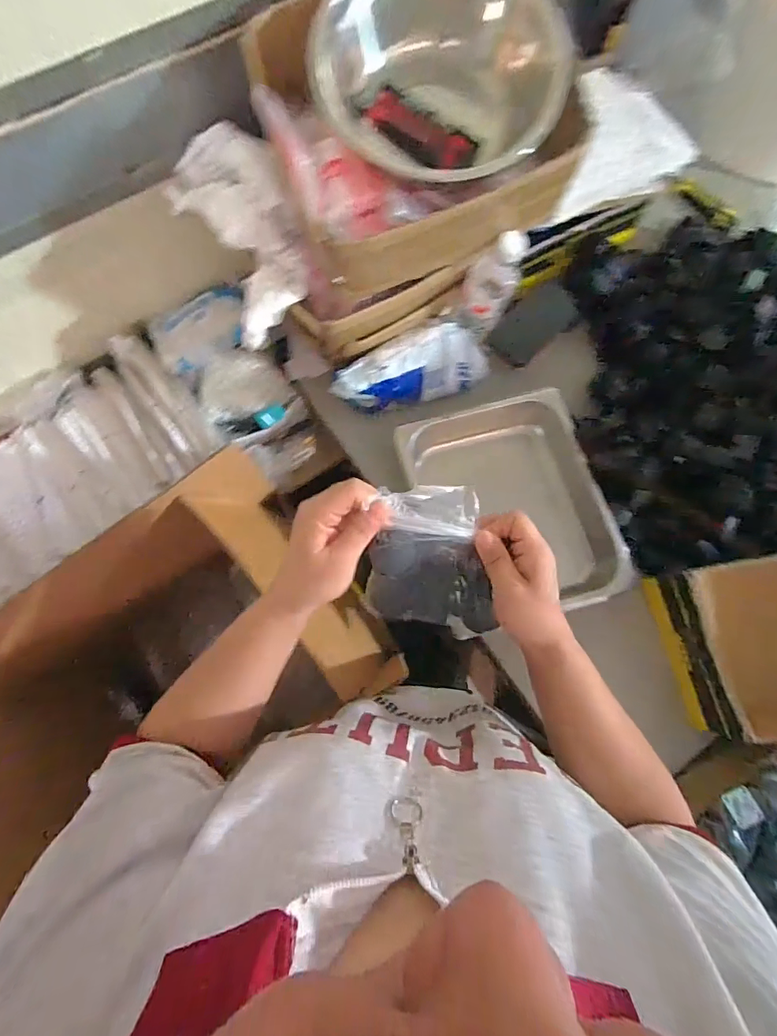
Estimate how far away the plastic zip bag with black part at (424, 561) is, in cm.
39.7
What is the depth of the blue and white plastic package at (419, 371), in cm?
69.3
